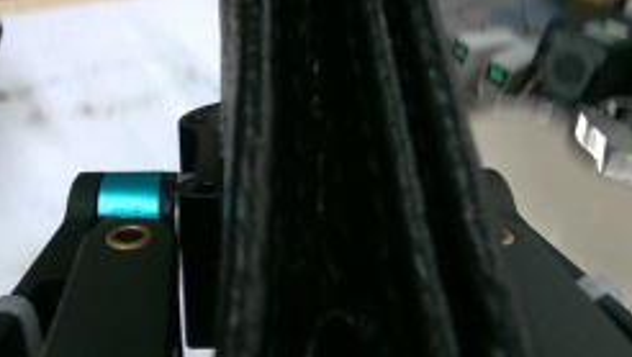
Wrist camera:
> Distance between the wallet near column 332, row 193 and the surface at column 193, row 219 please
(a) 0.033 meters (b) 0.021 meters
a
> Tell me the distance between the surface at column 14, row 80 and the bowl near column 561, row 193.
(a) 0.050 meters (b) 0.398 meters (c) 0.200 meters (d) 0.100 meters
b
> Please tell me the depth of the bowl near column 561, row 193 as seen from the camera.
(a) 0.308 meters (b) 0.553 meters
a
